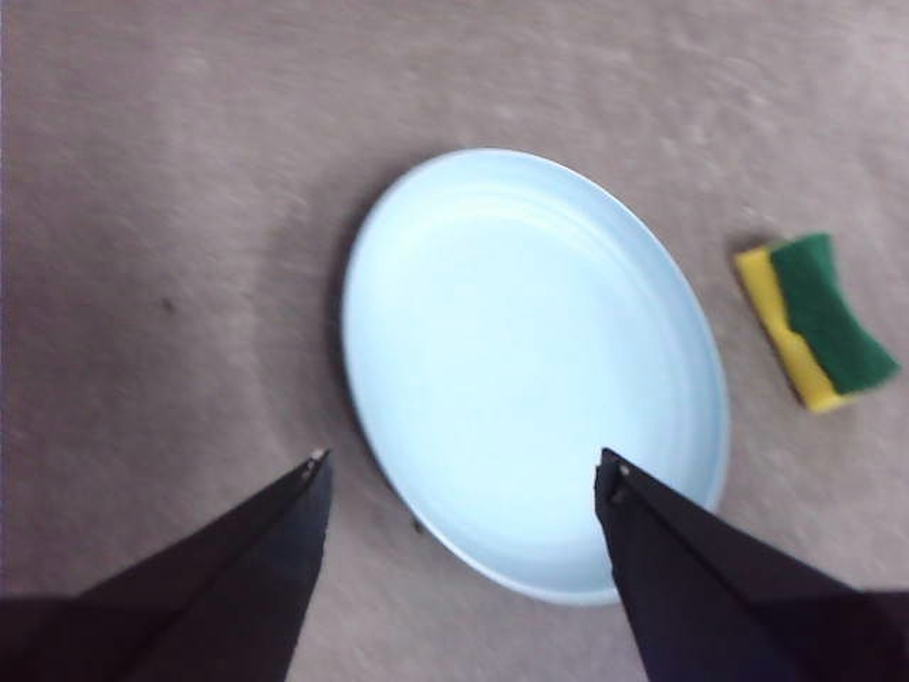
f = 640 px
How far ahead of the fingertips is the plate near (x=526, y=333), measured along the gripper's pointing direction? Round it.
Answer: about 18 cm
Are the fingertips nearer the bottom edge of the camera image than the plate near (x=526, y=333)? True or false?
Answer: true
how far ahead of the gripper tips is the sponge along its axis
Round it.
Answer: about 23 cm
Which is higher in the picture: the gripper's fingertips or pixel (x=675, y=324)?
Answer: pixel (x=675, y=324)
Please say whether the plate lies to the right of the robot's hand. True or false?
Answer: true
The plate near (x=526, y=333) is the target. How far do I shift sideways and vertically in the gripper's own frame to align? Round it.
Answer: 3 cm to the right, 3 cm down
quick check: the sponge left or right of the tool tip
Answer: right
